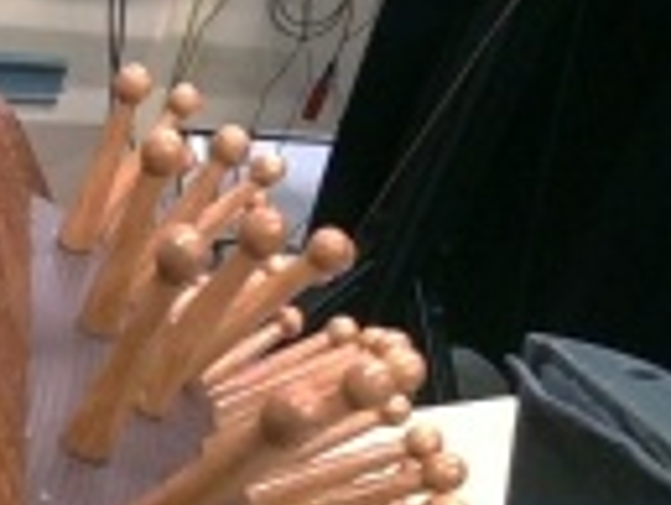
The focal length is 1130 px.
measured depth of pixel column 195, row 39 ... 60 in
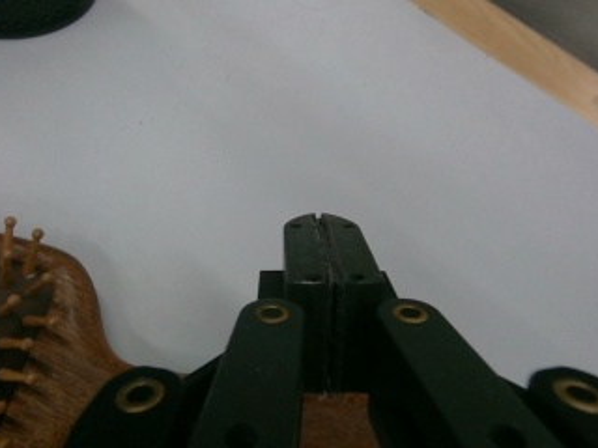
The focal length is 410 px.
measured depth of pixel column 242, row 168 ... 7 in
